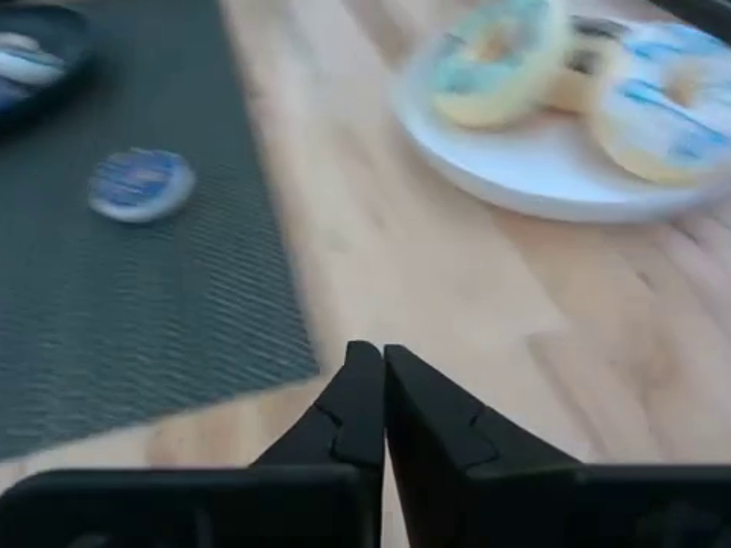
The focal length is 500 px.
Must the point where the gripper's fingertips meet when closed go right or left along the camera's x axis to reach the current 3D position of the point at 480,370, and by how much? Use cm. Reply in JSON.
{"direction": "right", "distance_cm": 4.1}

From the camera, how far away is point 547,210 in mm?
240

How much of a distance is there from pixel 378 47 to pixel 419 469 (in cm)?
36.7

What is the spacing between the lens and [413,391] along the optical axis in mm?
82

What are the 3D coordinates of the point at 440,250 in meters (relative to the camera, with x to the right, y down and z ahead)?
(0.035, -0.011, 0.241)

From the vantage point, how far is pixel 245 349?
8.13 inches

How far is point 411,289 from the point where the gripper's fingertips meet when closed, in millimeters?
119

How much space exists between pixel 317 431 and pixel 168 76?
0.373 m

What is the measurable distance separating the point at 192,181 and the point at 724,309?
0.871 feet

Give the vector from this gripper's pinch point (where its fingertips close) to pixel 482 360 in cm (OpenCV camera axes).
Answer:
(4.2, 1.4, 9.2)

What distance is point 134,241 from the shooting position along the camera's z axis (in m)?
0.252

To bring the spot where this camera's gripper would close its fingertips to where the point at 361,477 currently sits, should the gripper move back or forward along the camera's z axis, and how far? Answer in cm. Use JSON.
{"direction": "back", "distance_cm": 7.2}

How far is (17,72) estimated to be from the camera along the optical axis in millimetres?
329

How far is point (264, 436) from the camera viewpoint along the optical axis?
18.1 cm

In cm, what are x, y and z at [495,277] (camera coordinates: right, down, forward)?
(5.8, 0.2, 22.9)

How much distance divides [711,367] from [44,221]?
323 millimetres

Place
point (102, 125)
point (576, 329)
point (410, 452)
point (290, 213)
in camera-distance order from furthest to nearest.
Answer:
1. point (102, 125)
2. point (290, 213)
3. point (576, 329)
4. point (410, 452)

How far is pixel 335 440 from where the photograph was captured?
0.065 metres

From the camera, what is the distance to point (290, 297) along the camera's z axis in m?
0.224

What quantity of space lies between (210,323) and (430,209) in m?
0.124

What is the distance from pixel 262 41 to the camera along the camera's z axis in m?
0.400

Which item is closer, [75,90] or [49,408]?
[49,408]

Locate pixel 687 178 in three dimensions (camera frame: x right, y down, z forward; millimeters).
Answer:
(151, -45, 243)

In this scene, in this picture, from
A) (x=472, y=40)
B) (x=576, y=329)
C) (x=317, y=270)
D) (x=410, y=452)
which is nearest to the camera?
(x=410, y=452)

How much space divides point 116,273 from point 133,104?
166mm

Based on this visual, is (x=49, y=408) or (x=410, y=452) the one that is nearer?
(x=410, y=452)
